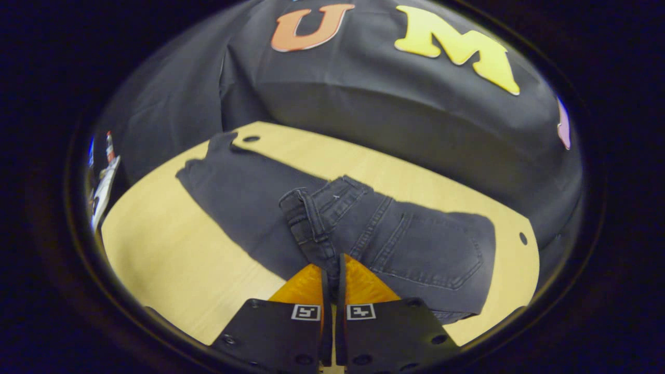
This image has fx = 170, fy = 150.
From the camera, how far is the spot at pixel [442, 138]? approx. 13.1 inches
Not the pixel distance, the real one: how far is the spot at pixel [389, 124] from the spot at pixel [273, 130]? approx. 14.9 inches
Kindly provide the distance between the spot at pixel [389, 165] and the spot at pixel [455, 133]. approx. 7.9 inches
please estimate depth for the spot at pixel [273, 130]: approx. 20.3 inches
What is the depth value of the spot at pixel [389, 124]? approx. 15.2 inches
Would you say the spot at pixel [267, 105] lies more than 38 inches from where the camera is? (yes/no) no
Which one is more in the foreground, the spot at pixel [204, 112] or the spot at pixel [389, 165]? the spot at pixel [389, 165]
